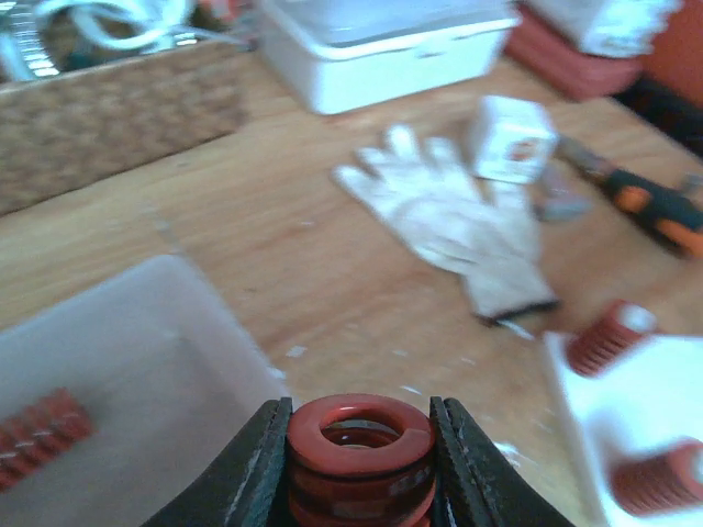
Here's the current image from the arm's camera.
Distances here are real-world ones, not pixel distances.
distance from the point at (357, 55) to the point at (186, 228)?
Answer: Roughly 215 millimeters.
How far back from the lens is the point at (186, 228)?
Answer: Roughly 318 millimeters.
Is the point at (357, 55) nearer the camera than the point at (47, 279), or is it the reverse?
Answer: The point at (47, 279).
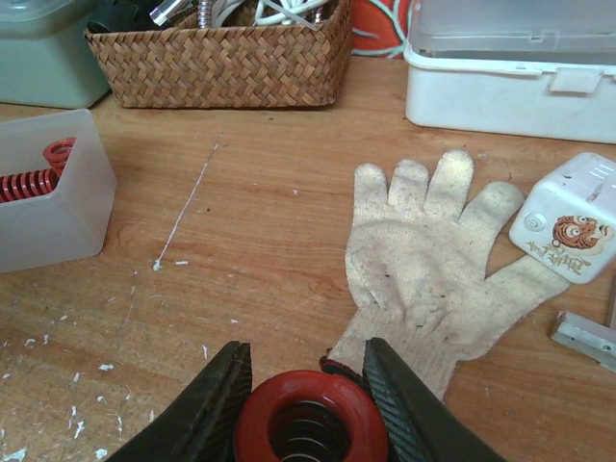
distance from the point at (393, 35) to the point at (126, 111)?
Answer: Roughly 351 millimeters.
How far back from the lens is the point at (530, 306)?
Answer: Roughly 227 millimeters.
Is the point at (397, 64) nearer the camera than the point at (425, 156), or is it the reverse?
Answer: The point at (425, 156).
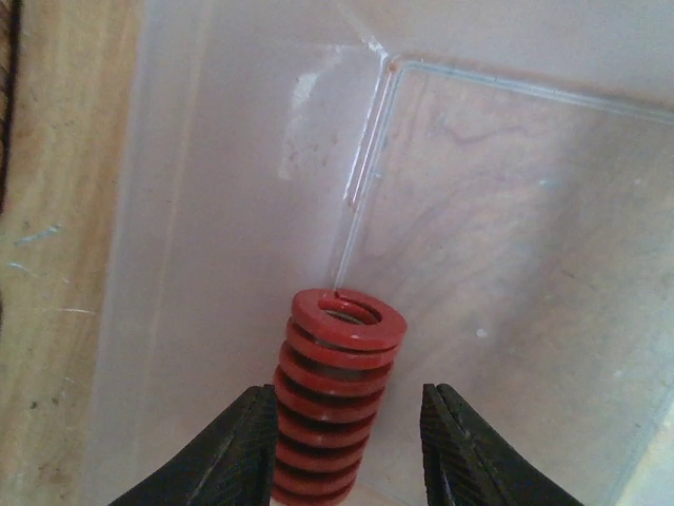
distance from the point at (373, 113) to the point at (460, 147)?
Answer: Roughly 26 millimeters.
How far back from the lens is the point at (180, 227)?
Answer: Roughly 148 millimeters.
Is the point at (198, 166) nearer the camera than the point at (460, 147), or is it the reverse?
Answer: The point at (460, 147).
